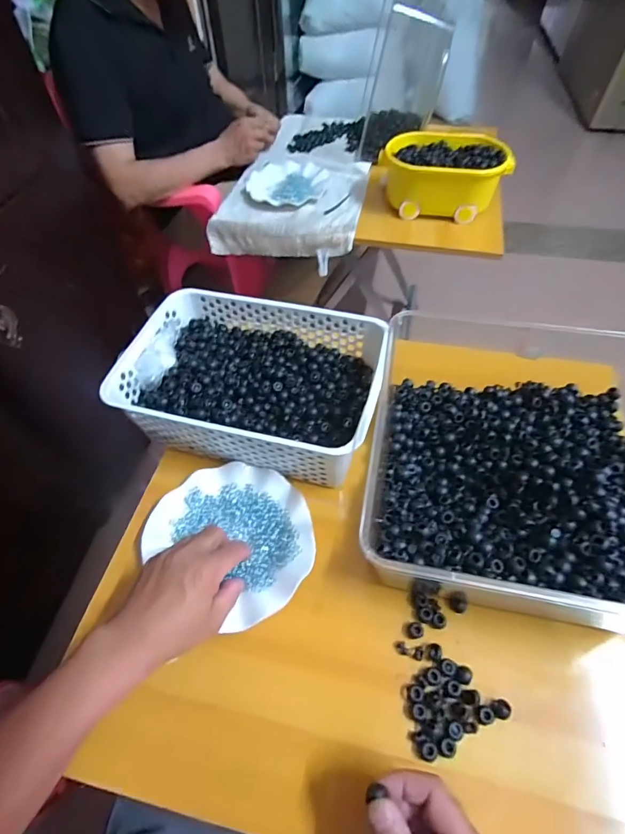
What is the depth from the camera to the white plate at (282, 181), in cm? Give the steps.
Opposite edges: (245, 183), (328, 183)
True span across the view ≈ 18.8 cm
Span in the image = 328 − 245 = 83 px
Focal length ≈ 410 px
Distance = focal length × true span ÷ span in the image = 410 × 18.8 ÷ 83 = 92.9 cm
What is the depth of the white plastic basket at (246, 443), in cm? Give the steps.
Opposite edges: (122, 353), (372, 418)
True span across the view ≈ 33.6 cm
Span in the image = √((372 − 122)² + (418 − 353)²) = 258 px
Distance = focal length × true span ÷ span in the image = 410 × 33.6 ÷ 258 = 53.4 cm
